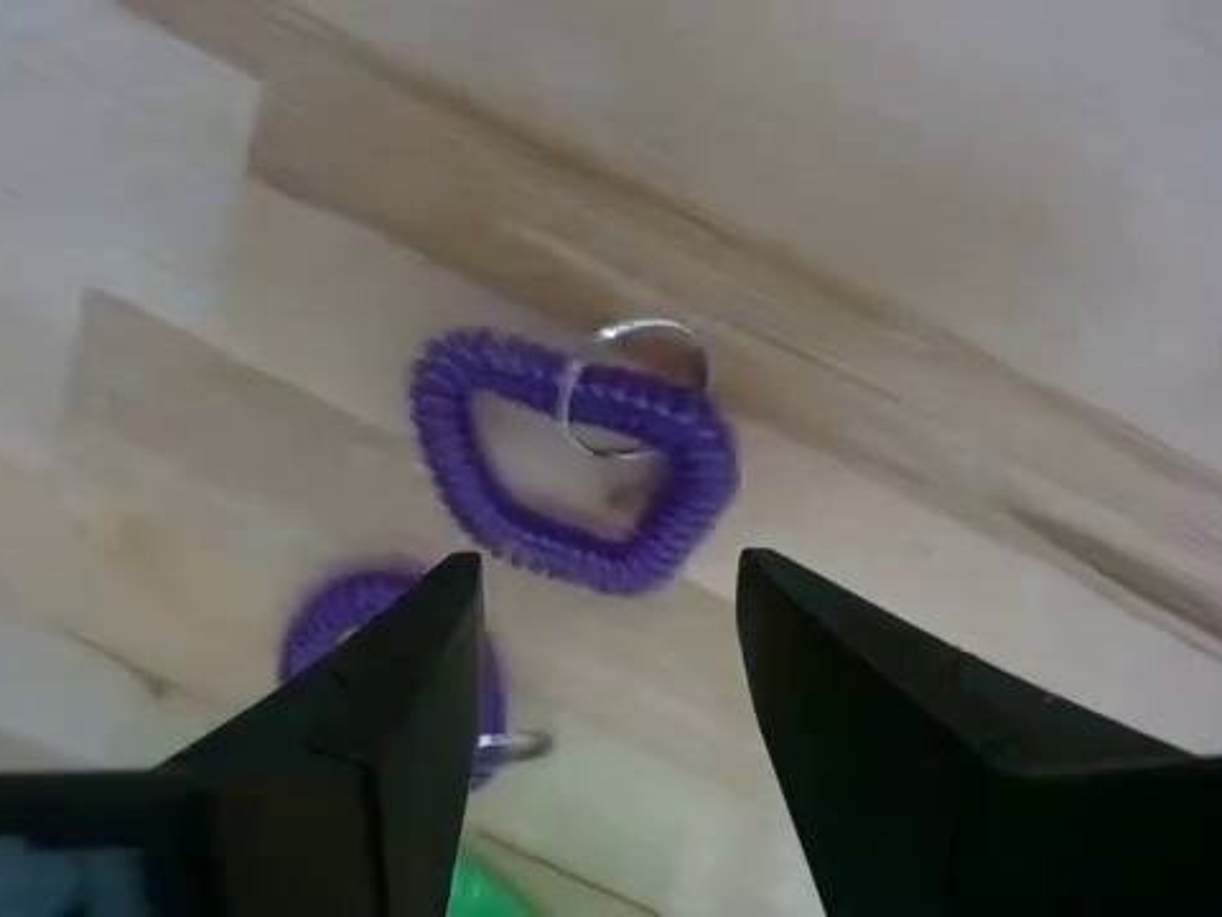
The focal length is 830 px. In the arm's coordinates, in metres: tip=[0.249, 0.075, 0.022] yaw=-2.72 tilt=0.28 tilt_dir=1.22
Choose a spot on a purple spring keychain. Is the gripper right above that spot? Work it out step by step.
Purple spring keychain: pixel (630, 403)
Spot straight below the gripper: (651, 478)
Gap right in the picture ≈ -0.004 m
Gap up in the picture ≈ 0.016 m
Picture right, in the arm's axes = (cos(yaw), sin(yaw)) = (cos(-2.72), sin(-2.72)) = (-0.912, -0.409)
Picture up, in the arm's axes = (-sin(yaw), cos(yaw)) = (0.409, -0.912)
Move = gap right × picture right + gap up × picture up = -0.004 × (-0.912, -0.409) + 0.016 × (0.409, -0.912) = (0.010, -0.013) m
New position = tip + move = (0.249, 0.075) + (0.010, -0.013) = (0.259, 0.062) m
Length of the move = √(0.010² + (-0.013)²) = 0.016 m
Lined up (within 0.02 m)? 0.016 < 0.02, so yes
